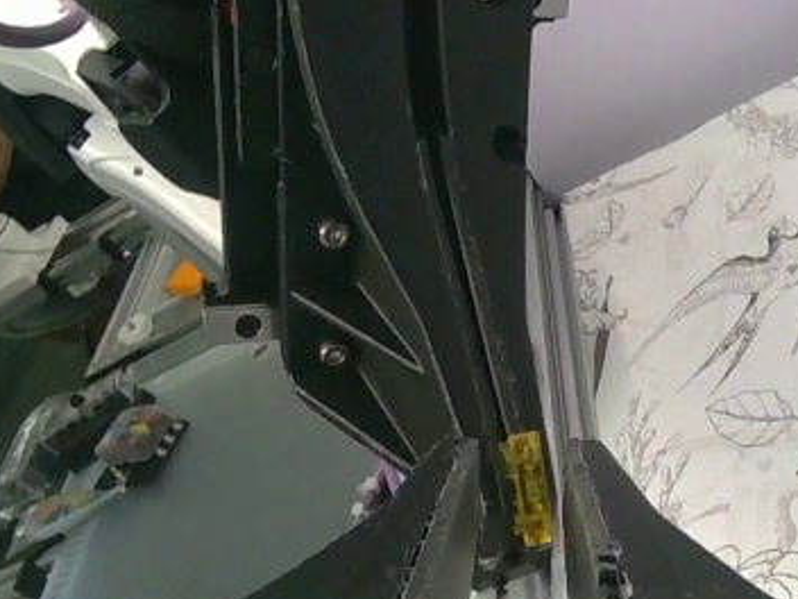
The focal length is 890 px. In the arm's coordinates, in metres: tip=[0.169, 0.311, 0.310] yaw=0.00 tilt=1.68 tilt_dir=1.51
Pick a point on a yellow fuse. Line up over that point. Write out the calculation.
Yellow fuse: at (527, 445)
Where the gripper would land: (540, 506)
Error right in the image ≈ 0.000 m
Error up in the image ≈ 0.010 m
Image right, in the arm's axes = (cos(yaw), sin(yaw)) = (cos(0.00), sin(0.00)) = (1.000, 0.000)
Image up, in the arm's axes = (-sin(yaw), cos(yaw)) = (0.000, 1.000)
Move = error right × image right + error up × image up = 0.000 × (1.000, 0.000) + 0.010 × (0.000, 1.000) = (0.000, 0.010) m
Goal = tip + move = (0.169, 0.311) + (0.000, 0.010) = (0.169, 0.321) m
Distance to move = √(0.000² + 0.010²) = 0.010 m
Lined up to begin with (within 0.02 m)? 0.010 < 0.02, so yes
